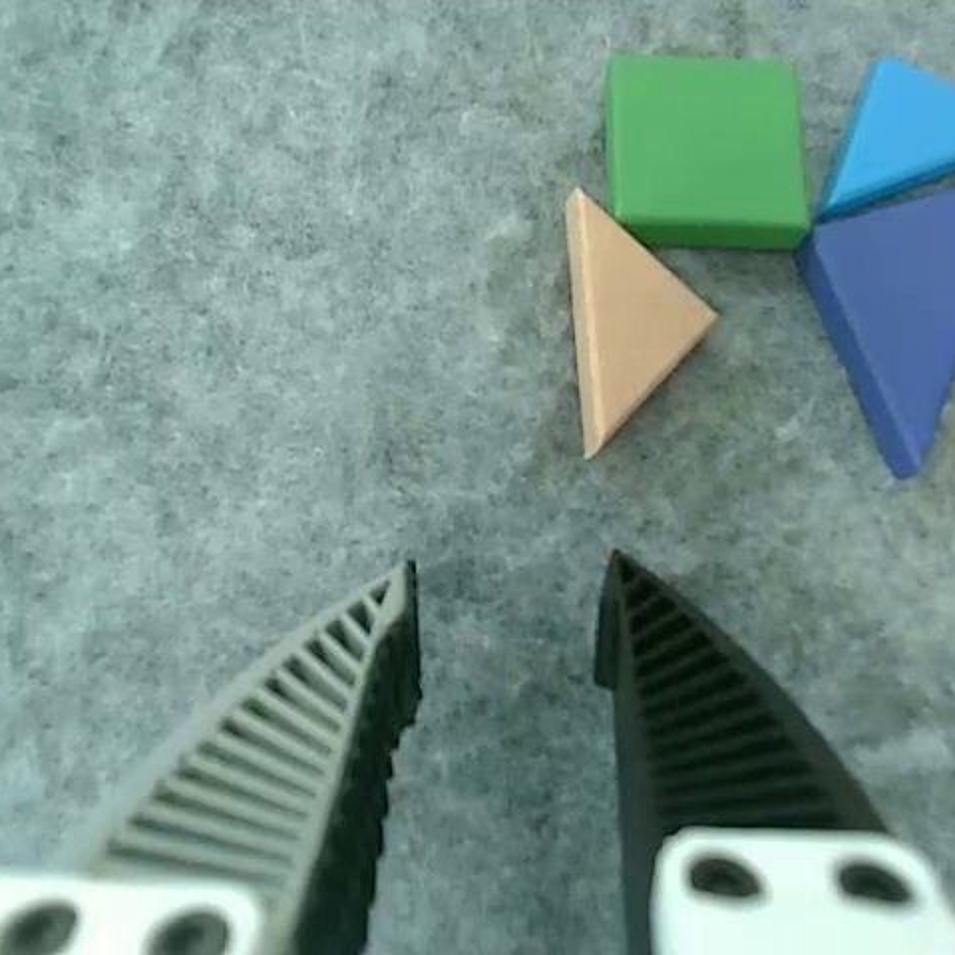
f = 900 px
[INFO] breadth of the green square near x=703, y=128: 1.4in
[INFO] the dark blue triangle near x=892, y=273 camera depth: 6.4in
